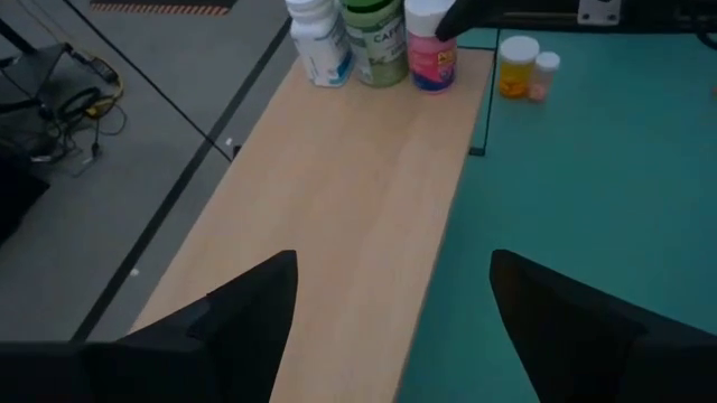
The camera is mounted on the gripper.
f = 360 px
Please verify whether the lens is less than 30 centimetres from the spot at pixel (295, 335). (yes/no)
yes
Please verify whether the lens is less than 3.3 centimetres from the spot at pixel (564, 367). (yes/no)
no
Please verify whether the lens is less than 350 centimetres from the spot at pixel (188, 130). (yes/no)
yes
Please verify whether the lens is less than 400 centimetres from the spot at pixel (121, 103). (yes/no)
yes
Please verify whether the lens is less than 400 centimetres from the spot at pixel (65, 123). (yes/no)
yes
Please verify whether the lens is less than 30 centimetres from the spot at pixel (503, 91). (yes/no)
no
